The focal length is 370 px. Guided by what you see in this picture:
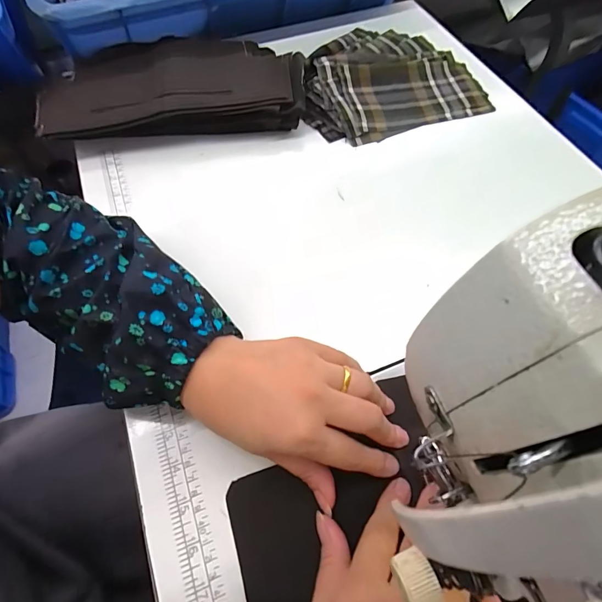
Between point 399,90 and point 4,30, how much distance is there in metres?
0.458

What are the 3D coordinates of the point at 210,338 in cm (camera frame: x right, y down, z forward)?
(-6.2, 2.6, 25.0)

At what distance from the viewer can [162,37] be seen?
492 millimetres

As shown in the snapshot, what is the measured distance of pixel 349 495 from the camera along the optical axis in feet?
0.854

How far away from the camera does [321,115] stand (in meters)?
0.435

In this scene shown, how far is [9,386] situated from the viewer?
62.4cm

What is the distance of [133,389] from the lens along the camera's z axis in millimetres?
241

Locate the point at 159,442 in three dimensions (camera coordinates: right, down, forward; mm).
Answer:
(-105, 105, 272)

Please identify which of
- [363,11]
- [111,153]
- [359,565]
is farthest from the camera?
[363,11]

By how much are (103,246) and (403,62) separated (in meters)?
0.427

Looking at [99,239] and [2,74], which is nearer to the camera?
[99,239]

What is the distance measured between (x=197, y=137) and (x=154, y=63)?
4.91 inches

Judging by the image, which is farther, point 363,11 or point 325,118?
point 363,11

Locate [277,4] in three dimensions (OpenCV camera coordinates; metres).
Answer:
(-0.033, -0.414, 0.512)

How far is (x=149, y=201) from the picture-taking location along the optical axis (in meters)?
0.430

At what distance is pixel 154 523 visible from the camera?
0.248 meters

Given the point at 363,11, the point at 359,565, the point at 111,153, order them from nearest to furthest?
the point at 359,565 → the point at 111,153 → the point at 363,11

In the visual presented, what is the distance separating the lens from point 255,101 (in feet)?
1.329

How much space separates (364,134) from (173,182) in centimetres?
22.8

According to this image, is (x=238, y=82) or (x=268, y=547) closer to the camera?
(x=268, y=547)

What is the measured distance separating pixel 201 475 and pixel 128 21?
52.7 centimetres

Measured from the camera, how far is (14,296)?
10.78 inches

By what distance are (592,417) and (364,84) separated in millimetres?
467
